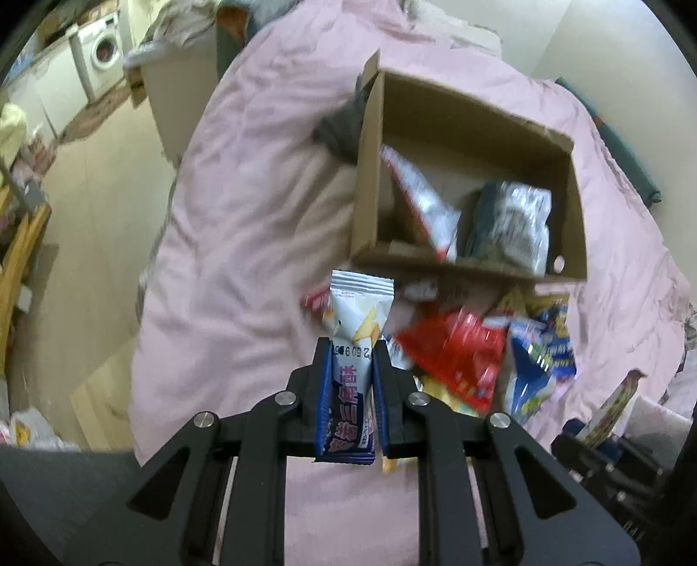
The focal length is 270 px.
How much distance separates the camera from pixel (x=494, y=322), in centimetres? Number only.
21.3

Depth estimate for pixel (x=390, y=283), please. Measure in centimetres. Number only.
12.3

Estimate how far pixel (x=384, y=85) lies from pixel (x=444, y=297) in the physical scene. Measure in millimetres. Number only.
226

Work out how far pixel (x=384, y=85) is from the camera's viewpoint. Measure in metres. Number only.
0.217

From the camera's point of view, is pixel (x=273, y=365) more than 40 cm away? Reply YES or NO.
NO

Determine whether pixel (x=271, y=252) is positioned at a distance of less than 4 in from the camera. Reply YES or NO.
NO

